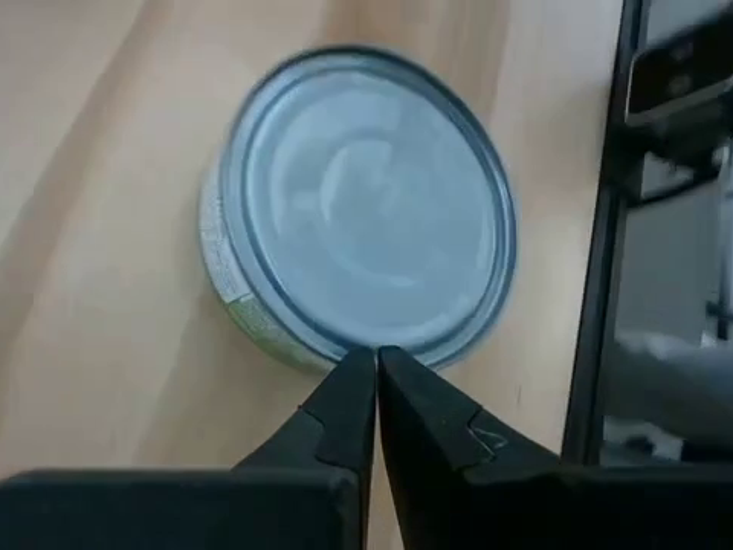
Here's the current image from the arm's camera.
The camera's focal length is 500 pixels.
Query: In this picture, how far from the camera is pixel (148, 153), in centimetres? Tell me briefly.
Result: From the lens, pixel (148, 153) is about 12.4 centimetres away.
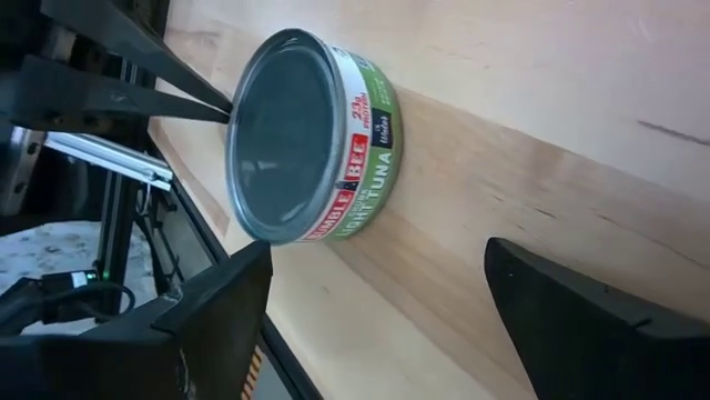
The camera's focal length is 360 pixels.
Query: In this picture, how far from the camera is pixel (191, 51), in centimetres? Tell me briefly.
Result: From the lens, pixel (191, 51) is about 31.8 centimetres away.
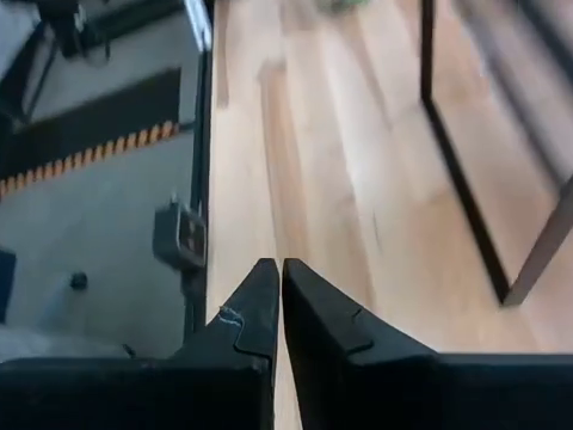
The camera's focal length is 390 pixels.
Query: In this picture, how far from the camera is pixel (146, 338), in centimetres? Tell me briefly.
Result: From the lens, pixel (146, 338) is about 125.9 centimetres away.
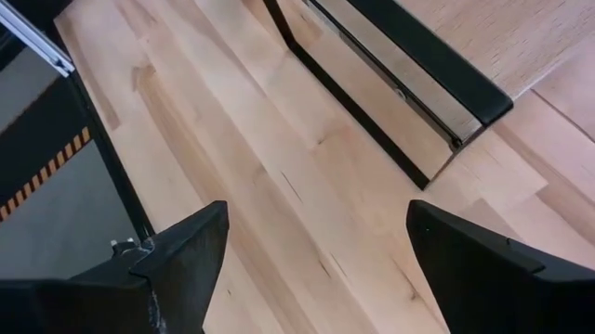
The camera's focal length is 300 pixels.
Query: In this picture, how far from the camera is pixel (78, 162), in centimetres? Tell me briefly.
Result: From the lens, pixel (78, 162) is about 153.0 centimetres away.
